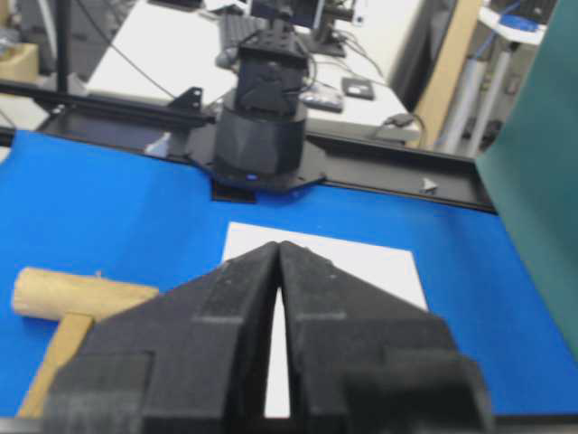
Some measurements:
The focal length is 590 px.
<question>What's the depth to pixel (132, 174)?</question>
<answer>75.0 cm</answer>
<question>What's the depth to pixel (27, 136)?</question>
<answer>80.0 cm</answer>
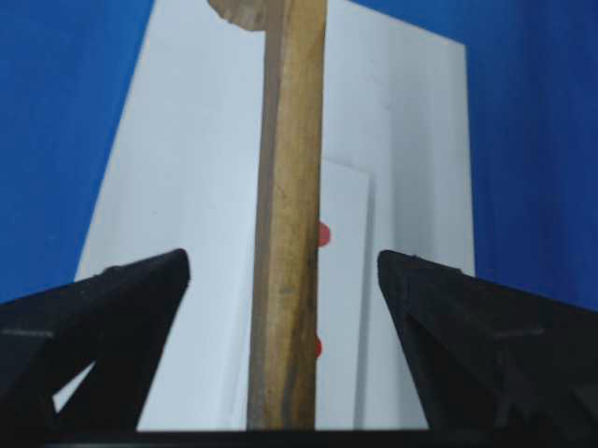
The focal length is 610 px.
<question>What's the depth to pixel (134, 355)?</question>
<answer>13.2 cm</answer>
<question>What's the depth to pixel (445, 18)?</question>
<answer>45.8 cm</answer>
